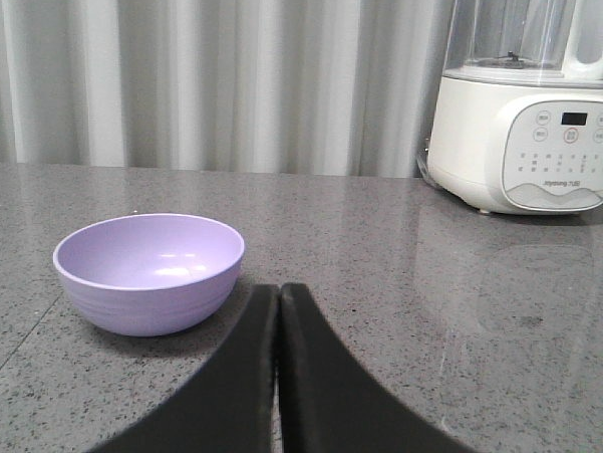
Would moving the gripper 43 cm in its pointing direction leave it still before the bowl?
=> No.
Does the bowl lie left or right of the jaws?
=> left
